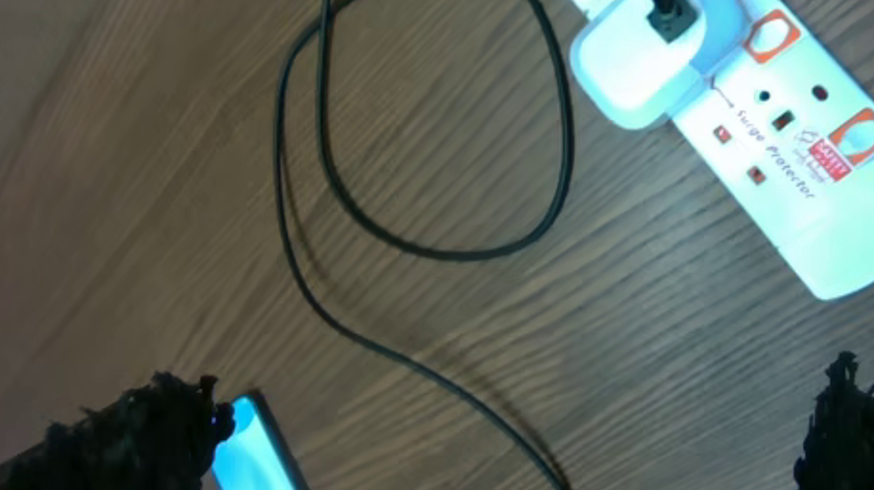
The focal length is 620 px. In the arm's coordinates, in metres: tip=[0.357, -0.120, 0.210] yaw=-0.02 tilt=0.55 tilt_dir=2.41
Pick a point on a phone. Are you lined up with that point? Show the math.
Phone: at (256, 471)
Going straight down, the gripper lands at: (712, 227)
Error right in the picture ≈ -0.302 m
Error up in the picture ≈ -0.192 m
Picture right, in the arm's axes = (cos(yaw), sin(yaw)) = (cos(-0.02), sin(-0.02)) = (1.000, -0.020)
Picture up, in the arm's axes = (-sin(yaw), cos(yaw)) = (0.020, 1.000)
Move = error right × picture right + error up × picture up = -0.302 × (1.000, -0.020) + (-0.192) × (0.020, 1.000) = (-0.306, -0.186) m
New position = tip + move = (0.357, -0.120) + (-0.306, -0.186) = (0.051, -0.306) m
Length of the move = √((-0.306)² + (-0.186)²) = 0.358 m
Lined up (within 0.02 m)? 0.358 ≥ 0.02, so no
